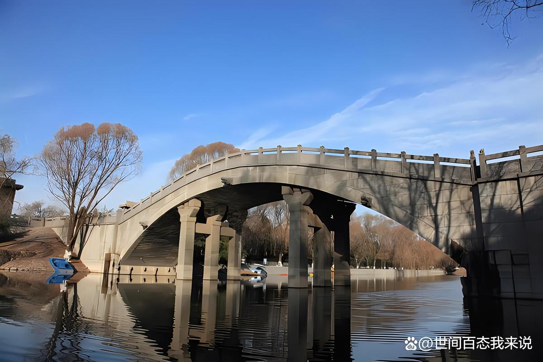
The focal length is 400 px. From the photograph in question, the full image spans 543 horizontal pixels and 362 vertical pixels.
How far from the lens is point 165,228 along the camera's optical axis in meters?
35.7

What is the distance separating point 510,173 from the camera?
16.2m

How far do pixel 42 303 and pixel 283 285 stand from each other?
19.4 meters

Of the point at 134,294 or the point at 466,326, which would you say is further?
the point at 134,294

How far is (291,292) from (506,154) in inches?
475

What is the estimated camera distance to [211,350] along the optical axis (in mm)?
6754

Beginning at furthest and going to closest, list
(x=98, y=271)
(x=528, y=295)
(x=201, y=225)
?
(x=98, y=271) > (x=201, y=225) > (x=528, y=295)

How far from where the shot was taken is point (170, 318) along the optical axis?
10.4 metres

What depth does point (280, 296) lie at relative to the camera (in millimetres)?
19266

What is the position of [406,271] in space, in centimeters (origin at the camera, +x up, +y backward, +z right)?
(-1377, -6069, 2051)

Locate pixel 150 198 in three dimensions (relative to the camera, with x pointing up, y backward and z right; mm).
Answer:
(-1491, -34219, -10322)

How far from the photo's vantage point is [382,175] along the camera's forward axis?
798 inches

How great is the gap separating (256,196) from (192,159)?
23.3 metres

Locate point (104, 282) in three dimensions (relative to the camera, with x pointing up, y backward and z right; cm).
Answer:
(-657, -2584, -1081)

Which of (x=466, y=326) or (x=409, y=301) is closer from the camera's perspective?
(x=466, y=326)

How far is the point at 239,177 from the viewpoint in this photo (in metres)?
26.9

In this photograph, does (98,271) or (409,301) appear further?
(98,271)

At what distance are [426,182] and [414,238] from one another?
159 ft

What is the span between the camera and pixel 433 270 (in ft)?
246

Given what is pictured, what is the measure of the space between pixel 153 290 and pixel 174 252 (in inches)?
760

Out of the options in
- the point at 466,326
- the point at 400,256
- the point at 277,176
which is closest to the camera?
the point at 466,326

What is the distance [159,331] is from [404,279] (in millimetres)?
50427

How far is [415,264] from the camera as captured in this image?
60.0 m
